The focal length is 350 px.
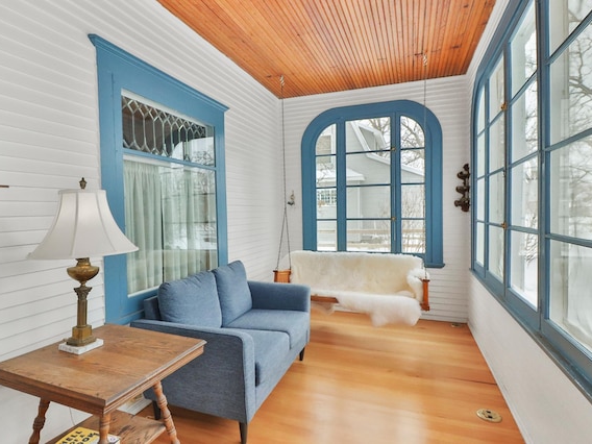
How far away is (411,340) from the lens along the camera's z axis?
12.2 ft

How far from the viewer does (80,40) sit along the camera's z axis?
1999 millimetres

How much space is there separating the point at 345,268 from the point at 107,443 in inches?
118

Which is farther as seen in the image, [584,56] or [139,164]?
[139,164]

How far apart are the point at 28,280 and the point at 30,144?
0.70 m

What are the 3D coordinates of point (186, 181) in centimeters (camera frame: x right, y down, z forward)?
(-95, -35, 296)

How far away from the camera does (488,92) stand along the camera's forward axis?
3.34 metres

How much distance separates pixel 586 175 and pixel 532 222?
2.34 feet

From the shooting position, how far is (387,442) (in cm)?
209

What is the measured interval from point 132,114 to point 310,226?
115 inches

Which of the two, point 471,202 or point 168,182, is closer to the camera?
point 168,182

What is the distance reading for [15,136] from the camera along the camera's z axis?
5.48 ft

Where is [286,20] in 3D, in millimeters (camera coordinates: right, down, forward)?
(-85, -1688, 2899)

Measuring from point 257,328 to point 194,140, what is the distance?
173cm

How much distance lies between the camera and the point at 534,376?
6.45ft

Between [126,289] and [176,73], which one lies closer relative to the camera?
[126,289]

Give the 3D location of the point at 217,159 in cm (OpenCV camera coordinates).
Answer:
(-77, -61, 338)

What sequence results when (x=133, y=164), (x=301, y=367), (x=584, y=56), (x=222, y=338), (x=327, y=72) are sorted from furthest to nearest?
1. (x=327, y=72)
2. (x=301, y=367)
3. (x=133, y=164)
4. (x=222, y=338)
5. (x=584, y=56)

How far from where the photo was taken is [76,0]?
77.7 inches

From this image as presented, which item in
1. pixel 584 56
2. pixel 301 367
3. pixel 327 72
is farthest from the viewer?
pixel 327 72

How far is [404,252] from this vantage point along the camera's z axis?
4479mm

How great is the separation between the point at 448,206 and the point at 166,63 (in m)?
3.47

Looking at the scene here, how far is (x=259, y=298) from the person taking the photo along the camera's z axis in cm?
330
